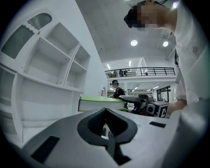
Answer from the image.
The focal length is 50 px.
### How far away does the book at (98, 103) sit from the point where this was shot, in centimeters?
12.3 centimeters

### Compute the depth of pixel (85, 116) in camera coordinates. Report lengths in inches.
2.7 inches

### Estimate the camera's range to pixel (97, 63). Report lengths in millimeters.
1594 millimeters

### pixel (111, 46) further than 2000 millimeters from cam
yes

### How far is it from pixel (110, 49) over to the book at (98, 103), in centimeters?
565.8 centimeters

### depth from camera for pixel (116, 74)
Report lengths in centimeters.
504.8 centimeters

